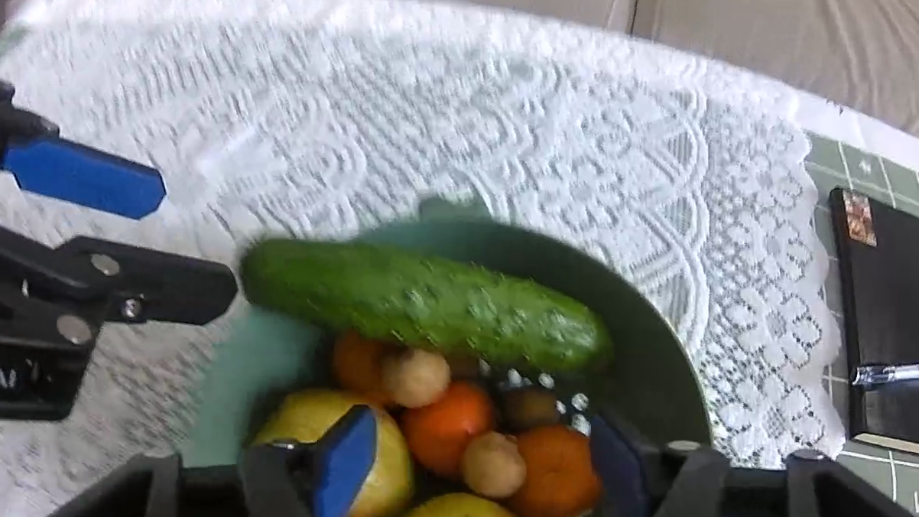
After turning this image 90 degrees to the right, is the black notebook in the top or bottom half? bottom
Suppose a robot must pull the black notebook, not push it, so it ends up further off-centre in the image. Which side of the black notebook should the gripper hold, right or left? right
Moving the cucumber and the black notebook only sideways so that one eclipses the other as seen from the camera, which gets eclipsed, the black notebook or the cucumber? the black notebook
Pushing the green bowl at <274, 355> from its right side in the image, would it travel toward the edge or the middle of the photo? the edge
